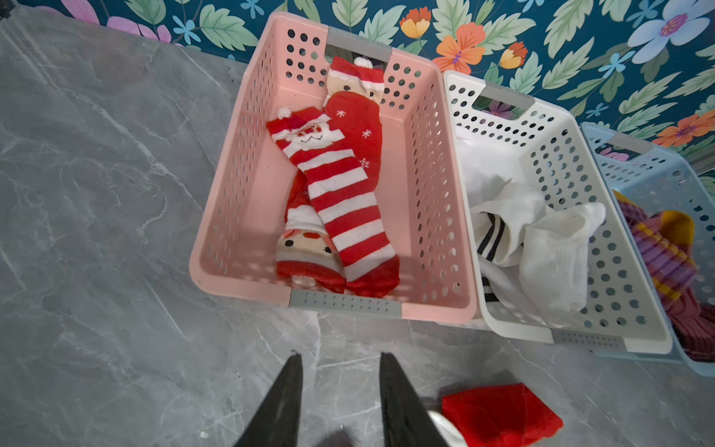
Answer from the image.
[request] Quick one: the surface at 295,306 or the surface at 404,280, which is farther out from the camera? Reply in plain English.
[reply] The surface at 404,280 is further away.
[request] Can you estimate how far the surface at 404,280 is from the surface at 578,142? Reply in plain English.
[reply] My estimate is 0.307 meters.
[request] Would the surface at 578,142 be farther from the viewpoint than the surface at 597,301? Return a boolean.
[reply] True
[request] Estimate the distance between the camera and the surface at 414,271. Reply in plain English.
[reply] Approximately 0.282 meters.
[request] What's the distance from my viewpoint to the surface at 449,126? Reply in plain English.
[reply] Estimated at 0.275 meters.
